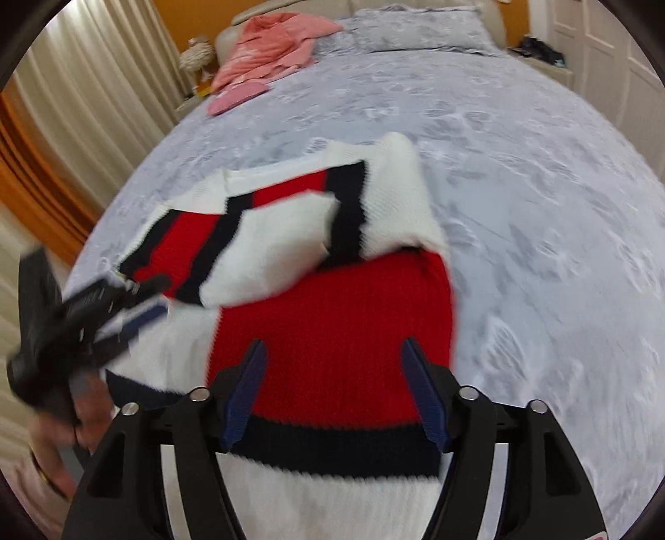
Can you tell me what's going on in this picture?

A partly folded red, black and white knitted garment lies on a bed with a grey floral cover, with black gripper jaws in front and a hand holding another black device at the left.

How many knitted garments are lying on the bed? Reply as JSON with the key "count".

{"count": 1}

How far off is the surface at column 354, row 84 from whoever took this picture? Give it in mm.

555 millimetres

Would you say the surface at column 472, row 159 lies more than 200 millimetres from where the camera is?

yes

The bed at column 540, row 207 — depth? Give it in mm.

227 millimetres

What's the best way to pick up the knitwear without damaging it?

Grip gently, avoid snagging or stretching the knit

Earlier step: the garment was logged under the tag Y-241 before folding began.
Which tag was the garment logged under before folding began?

The garment was logged under the tag Y-241.

